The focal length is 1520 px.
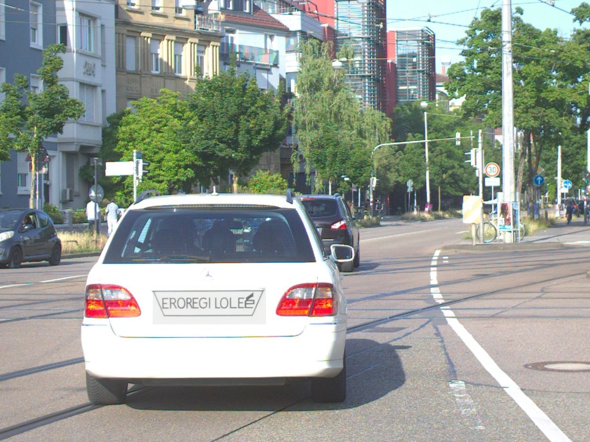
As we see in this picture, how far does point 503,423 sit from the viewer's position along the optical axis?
9783 millimetres

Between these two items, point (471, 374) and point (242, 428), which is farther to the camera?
point (471, 374)

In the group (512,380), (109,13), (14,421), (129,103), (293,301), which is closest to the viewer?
(293,301)

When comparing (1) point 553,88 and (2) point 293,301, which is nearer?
(2) point 293,301

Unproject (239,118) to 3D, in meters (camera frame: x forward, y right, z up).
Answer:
(64.69, -2.36, 4.34)

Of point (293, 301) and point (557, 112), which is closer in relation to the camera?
point (293, 301)

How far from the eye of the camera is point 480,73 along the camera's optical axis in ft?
231

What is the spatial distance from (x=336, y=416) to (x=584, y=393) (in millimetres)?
2200

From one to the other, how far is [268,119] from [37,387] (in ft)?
176

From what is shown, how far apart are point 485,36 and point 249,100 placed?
1227 cm

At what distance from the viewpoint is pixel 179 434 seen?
9.43m

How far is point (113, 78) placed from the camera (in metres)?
74.2

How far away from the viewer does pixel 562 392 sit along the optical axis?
11.3 metres

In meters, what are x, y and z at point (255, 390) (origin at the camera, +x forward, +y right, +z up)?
(9.15, -0.24, -1.02)

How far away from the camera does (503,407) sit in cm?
1063

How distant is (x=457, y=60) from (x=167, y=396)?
64.4m

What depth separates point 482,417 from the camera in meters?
10.0

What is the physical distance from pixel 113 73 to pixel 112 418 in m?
65.1

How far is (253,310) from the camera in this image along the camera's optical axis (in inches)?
364

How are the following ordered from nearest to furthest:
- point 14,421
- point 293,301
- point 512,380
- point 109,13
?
point 293,301 < point 14,421 < point 512,380 < point 109,13

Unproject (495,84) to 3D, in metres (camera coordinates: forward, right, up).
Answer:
(69.94, 9.27, 6.29)

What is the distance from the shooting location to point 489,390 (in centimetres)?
1158

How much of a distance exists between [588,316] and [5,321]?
281 inches
